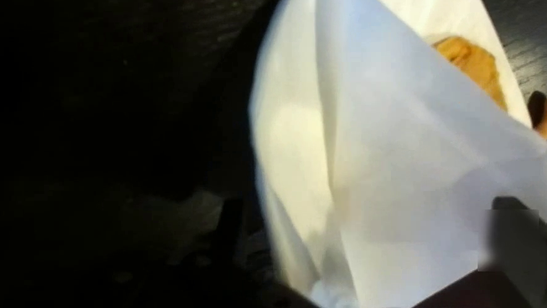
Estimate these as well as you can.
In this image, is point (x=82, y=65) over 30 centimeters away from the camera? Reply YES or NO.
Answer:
NO
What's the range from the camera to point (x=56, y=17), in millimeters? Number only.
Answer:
127
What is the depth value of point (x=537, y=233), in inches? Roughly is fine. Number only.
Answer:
5
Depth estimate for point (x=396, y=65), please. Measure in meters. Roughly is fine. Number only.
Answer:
0.17
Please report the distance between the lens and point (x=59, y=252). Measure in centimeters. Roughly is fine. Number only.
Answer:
16
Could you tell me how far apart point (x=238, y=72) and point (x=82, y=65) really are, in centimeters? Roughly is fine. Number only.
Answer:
5
